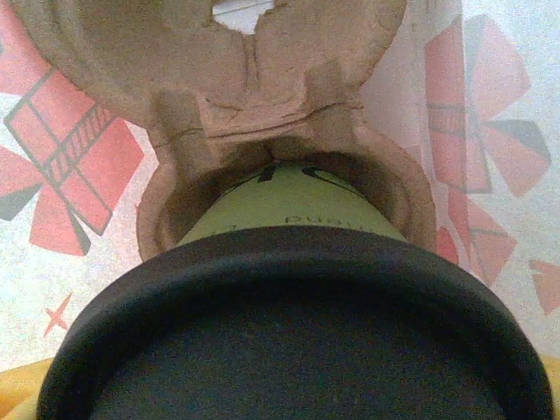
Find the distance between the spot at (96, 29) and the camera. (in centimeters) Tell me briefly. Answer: Along the camera's viewing axis, the spot at (96, 29) is 11.4 centimeters out.
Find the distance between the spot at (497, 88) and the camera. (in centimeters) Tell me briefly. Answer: Along the camera's viewing axis, the spot at (497, 88) is 15.1 centimeters out.
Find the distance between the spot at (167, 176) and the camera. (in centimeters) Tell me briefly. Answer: Along the camera's viewing axis, the spot at (167, 176) is 12.7 centimeters out.
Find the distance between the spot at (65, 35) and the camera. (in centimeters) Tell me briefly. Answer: Along the camera's viewing axis, the spot at (65, 35) is 10.8 centimeters out.
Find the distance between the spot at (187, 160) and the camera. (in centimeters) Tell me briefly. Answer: Along the camera's viewing axis, the spot at (187, 160) is 12.8 centimeters out.
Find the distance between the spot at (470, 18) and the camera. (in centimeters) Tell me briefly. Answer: Along the camera's viewing axis, the spot at (470, 18) is 14.2 centimeters out.
